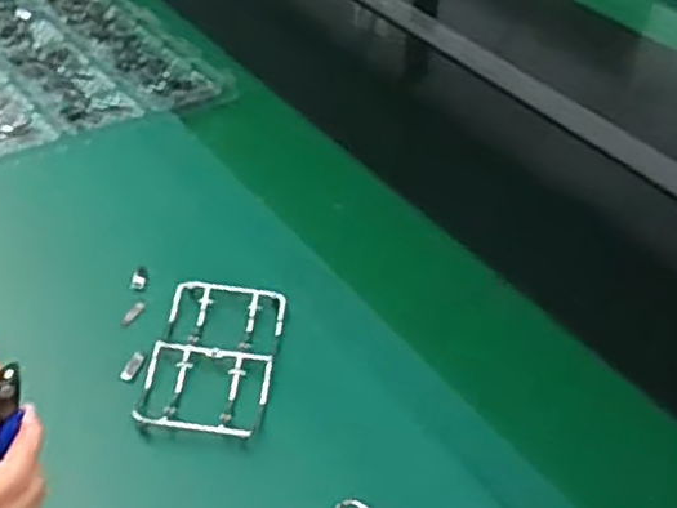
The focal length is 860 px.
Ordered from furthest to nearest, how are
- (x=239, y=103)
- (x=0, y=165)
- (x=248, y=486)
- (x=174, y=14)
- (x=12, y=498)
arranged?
(x=174, y=14) → (x=239, y=103) → (x=0, y=165) → (x=248, y=486) → (x=12, y=498)

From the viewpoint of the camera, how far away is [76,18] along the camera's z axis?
109.4 cm

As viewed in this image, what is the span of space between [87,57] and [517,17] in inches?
50.36

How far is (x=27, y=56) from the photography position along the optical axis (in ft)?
3.327

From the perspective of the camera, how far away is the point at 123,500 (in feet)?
1.882

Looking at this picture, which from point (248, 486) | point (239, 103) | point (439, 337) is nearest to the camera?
point (248, 486)

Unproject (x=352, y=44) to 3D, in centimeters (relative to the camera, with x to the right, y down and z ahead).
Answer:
(3.7, -54.8, 224.3)

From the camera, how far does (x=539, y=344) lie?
2.146ft

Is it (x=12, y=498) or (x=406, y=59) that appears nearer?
(x=12, y=498)

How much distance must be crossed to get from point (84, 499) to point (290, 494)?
0.139 meters

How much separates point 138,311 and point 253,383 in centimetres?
12.0

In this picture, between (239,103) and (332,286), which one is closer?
(332,286)

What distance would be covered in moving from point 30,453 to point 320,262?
13.65 inches

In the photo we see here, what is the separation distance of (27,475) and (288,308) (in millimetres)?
282

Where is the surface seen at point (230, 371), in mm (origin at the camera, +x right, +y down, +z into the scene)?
(-81, 88, 639)

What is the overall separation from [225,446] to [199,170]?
0.324m

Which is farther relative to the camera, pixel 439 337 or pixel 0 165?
pixel 0 165

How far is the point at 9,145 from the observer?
0.859 metres

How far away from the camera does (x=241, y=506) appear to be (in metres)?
0.589

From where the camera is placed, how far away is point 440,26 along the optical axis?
1.958 metres

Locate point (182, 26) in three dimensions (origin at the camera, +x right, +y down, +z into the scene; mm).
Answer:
(-200, -291, 1096)

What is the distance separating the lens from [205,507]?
0.585 meters

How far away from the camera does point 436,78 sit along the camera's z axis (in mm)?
2075
